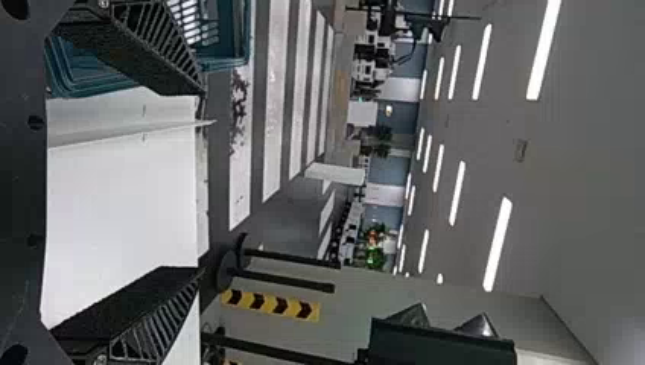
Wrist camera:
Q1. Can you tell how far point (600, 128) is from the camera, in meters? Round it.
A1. 2.45m

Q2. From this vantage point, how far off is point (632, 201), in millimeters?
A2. 2067mm

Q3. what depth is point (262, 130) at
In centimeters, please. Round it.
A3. 308cm

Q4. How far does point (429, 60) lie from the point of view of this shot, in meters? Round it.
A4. 11.11m

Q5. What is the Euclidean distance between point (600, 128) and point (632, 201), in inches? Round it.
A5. 26in

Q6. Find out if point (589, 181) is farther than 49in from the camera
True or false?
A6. True

